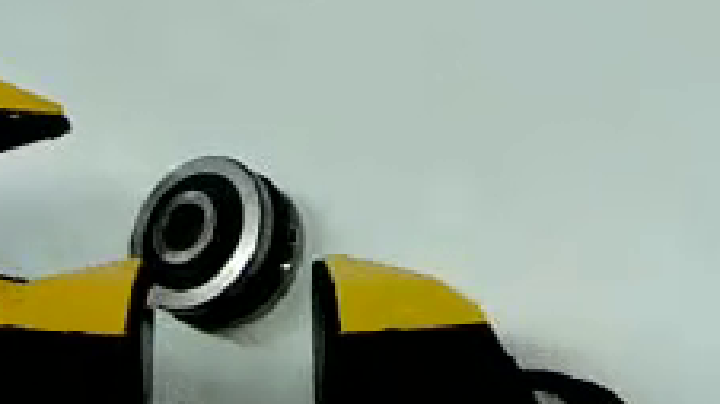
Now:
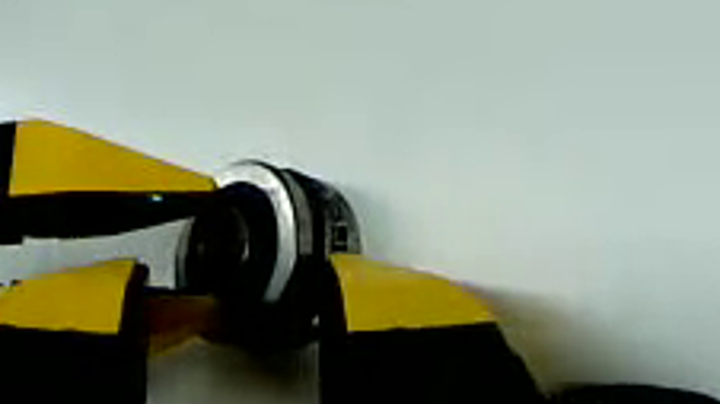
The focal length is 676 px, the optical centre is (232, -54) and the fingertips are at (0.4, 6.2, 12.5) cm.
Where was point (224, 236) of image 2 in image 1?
[186, 224]
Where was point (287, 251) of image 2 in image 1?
[248, 243]
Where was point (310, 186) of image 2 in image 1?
[272, 189]
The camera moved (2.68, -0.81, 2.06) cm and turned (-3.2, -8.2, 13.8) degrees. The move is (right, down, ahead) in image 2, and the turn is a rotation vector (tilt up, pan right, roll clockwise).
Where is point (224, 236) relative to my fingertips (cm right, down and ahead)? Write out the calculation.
Match in image 1: (186, 224)
Lens distortion: significant, but it mostly cancels in the depth
Without the rotation = (186, 224) rotated by (3.2, 8.2, -13.8) degrees = (344, 174)
Disparity in x = 344 − 224 = 120 px
Pixels from centre = 344 − 232 = 112 px
Depth = (focal length × move right − pixels from centre × move ahead) / disparity = (676 × 2.68 − 112 × 2.06) / 120 = (1811.68 − 230.72) / 120 = 1580.96 / 120 = 13.2 cm
Right of the camera ≈ -0.2 cm
Down from the camera ≈ 6.1 cm
Offset = (right, down, depth) − fingertips = (-0.2, 6.1, 13.2) − (0.4, 6.2, 12.5) = (-0.6, -0.1, 0.7) cm
Between the fingers? maybe
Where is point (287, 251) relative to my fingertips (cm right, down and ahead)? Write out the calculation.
Match in image 1: (248, 243)
Lens distortion: significant, but it mostly cancels in the depth
Without the rotation = (248, 243) rotated by (3.2, 8.2, -13.8) degrees = (410, 181)
Disparity in x = 410 − 287 = 123 px
Pixels from centre = 410 − 232 = 178 px
Depth = (focal length × move right − pixels from centre × move ahead) / disparity = (676 × 2.68 − 178 × 2.06) / 123 = (1811.68 − 366.68) / 123 = 1445 / 123 = 11.7 cm
Right of the camera ≈ 1.0 cm
Down from the camera ≈ 5.7 cm
Offset = (right, down, depth) − fingertips = (1.0, 5.7, 11.7) − (0.4, 6.2, 12.5) = (0.6, -0.5, -0.8) cm
Between the fingers? yes
